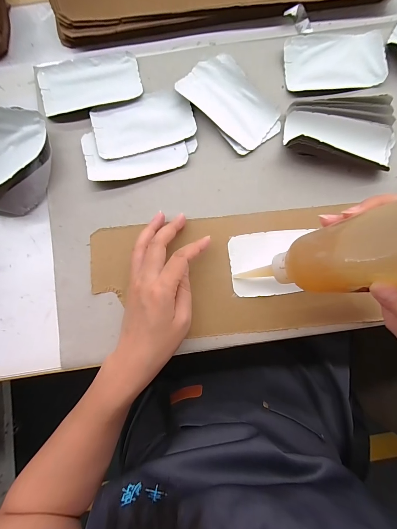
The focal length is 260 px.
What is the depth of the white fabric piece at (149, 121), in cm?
31.3
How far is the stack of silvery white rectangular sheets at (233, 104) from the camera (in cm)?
31.1
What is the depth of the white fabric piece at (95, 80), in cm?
31.6
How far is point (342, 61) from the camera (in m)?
0.314
